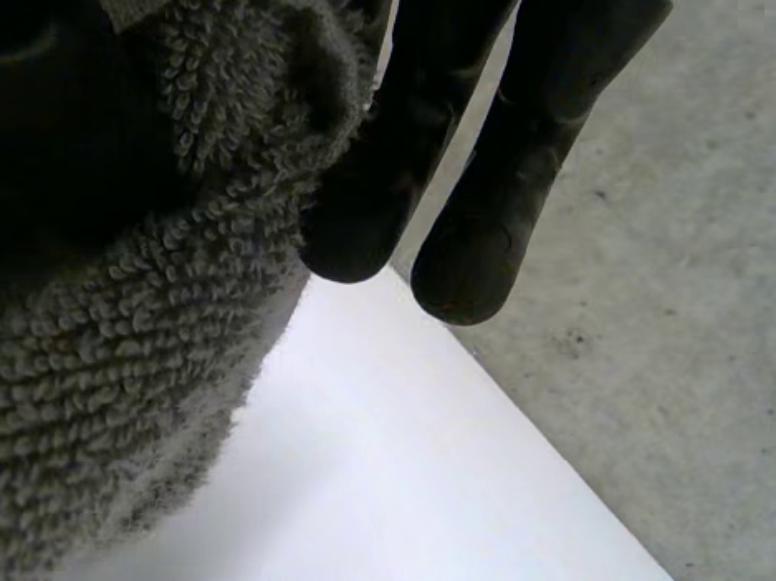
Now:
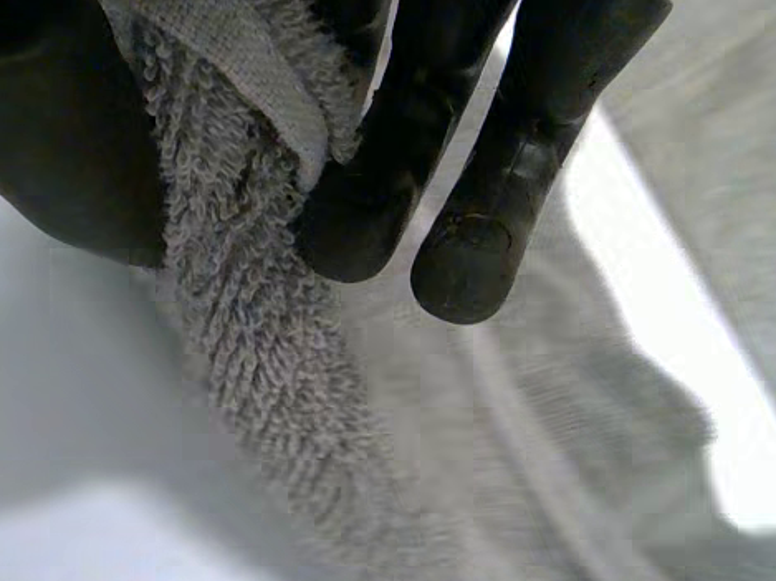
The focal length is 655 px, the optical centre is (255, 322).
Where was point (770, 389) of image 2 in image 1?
[572, 461]
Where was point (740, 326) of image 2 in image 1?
[529, 405]
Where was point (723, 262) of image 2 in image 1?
[496, 345]
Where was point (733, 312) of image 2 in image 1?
[519, 392]
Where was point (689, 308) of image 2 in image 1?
[474, 405]
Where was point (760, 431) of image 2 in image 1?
[571, 515]
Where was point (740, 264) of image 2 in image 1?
[510, 344]
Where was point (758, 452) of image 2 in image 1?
[574, 543]
